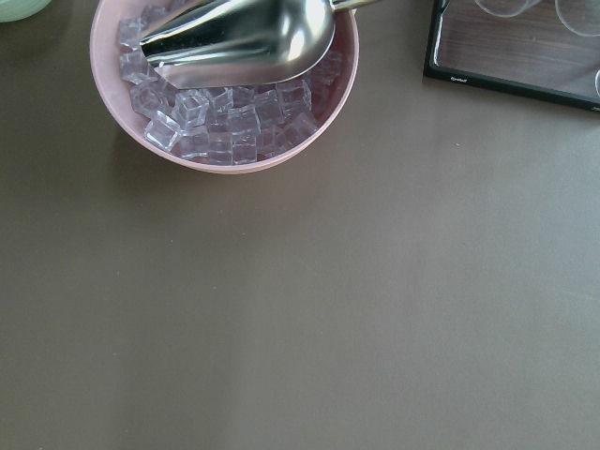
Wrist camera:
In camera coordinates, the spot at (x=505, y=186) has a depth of 0.42 meters.
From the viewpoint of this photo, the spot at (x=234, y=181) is 0.41 meters away.
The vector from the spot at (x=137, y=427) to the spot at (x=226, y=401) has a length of 0.08 meters.
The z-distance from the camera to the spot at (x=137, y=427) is 0.37 meters.
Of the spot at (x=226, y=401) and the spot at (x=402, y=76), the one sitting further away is the spot at (x=402, y=76).
